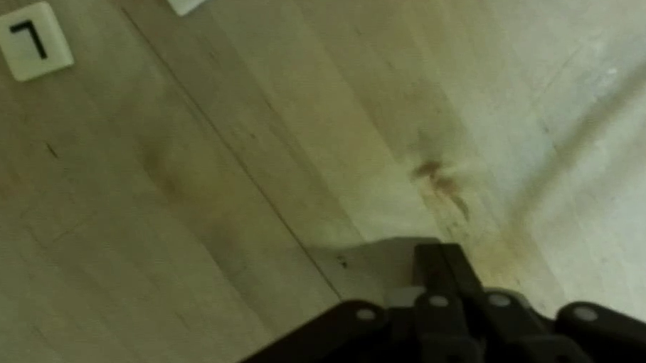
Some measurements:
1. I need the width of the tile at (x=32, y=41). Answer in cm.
1.9
